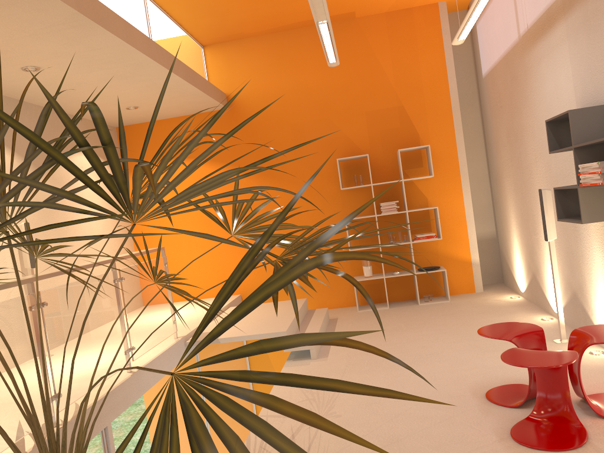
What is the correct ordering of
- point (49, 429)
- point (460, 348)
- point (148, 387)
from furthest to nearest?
point (460, 348)
point (148, 387)
point (49, 429)

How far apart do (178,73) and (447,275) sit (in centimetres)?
425

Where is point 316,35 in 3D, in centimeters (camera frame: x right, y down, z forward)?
(20, -257, 706)

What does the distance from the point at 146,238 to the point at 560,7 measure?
18.9ft

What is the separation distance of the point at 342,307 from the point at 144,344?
11.2ft

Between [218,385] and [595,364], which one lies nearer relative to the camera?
[218,385]

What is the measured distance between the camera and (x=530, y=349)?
130 inches

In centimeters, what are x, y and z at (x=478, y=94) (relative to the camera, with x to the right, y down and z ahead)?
(246, -185, 731)

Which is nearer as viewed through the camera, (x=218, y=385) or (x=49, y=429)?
(x=218, y=385)

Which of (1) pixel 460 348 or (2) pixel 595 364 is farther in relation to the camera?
(1) pixel 460 348

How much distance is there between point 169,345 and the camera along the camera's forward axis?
4.83 meters

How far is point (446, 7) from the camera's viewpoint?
269 inches

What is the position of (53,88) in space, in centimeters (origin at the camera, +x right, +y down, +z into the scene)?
(-245, -137, 518)

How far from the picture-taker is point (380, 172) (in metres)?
7.04

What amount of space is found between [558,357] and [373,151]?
4582 mm

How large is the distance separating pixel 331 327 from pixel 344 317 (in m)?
0.48

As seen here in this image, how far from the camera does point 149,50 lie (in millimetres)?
4689

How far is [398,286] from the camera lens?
709cm

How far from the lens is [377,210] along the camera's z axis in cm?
708

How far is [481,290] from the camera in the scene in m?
6.96

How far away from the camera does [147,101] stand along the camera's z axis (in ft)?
20.5

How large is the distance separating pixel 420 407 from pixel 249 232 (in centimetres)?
175

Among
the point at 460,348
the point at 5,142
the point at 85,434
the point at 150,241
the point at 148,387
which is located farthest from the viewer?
the point at 150,241
